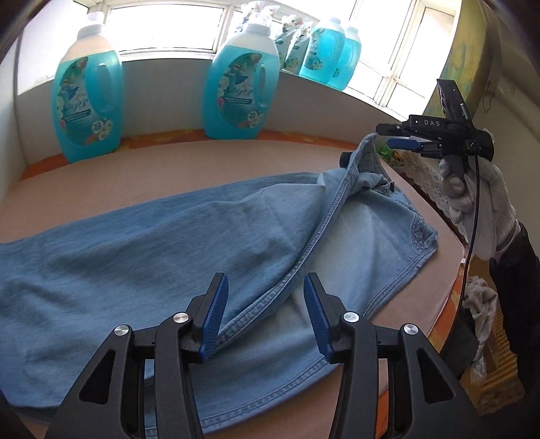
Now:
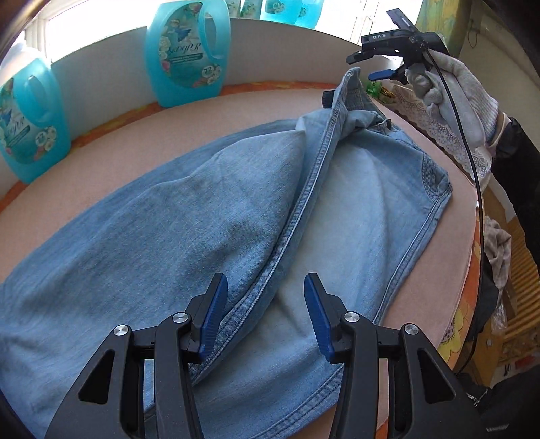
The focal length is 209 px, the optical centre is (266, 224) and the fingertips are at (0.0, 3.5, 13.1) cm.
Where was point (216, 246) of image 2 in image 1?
[258, 252]
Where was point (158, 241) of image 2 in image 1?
[211, 241]
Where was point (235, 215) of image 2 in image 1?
[273, 234]
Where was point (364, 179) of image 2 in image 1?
[363, 229]
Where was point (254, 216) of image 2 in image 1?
[286, 237]
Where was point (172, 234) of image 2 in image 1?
[224, 238]
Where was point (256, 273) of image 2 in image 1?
[282, 274]
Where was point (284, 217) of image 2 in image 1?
[304, 243]
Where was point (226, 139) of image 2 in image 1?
[263, 180]
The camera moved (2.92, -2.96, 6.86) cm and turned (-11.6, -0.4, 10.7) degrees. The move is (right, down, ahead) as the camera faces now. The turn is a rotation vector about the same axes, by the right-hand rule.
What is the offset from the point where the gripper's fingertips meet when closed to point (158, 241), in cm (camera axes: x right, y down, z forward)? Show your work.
In image 1: (211, 241)
Lens distortion: too large to triangulate
Depth by eye ≈ 16.0 cm
Right of the camera ≈ -9.1 cm
Down from the camera ≈ 1.4 cm
Offset = (right, down, depth) − fingertips = (-9.1, 1.4, 16.0) − (0.0, 3.5, 13.1) = (-9.1, -2.1, 2.9) cm
Would closing now pinch that exact spot? no
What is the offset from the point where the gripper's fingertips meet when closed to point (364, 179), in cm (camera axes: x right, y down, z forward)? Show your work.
In image 1: (363, 229)
Lens distortion: too large to triangulate
Depth by eye ≈ 24.1 cm
Right of the camera ≈ 12.5 cm
Down from the camera ≈ -5.7 cm
Offset = (right, down, depth) − fingertips = (12.5, -5.7, 24.1) − (0.0, 3.5, 13.1) = (12.5, -9.2, 11.0) cm
Would closing now pinch that exact spot? no
